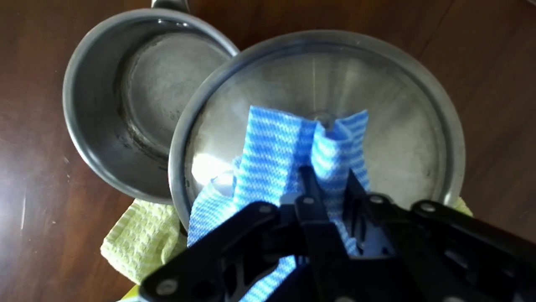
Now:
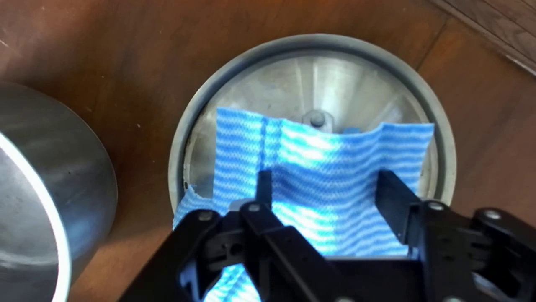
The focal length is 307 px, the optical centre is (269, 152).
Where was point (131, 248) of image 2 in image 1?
hidden
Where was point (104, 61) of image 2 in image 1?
[241, 16]
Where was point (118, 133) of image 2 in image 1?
hidden
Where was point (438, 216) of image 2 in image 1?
on the gripper
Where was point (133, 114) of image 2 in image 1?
hidden
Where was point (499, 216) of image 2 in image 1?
on the gripper
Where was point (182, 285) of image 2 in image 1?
on the gripper
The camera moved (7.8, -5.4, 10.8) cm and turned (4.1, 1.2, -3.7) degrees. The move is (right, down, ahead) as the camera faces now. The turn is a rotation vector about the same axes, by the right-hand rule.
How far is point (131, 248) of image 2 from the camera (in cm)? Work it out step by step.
In image 1: hidden, so can't triangulate
Depth ~ 22.8 cm
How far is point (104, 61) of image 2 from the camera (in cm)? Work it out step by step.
In image 1: (241, 16)
Lens distortion: small
Without the rotation = (241, 16) rotated by (-4.1, -1.2, 3.7) degrees = (243, 40)
Shift in x = 243 - 104 = 139 px
Pixels from centre = 243 - 269 = -26 px
Depth = (focal length * move right - pixels from centre * move ahead) / shift = (307 * 7.8 - (-26) * 10.8) / 139 = (2394.6 - (-280.8)) / 139 = 2675.4 / 139 = 19.2 cm
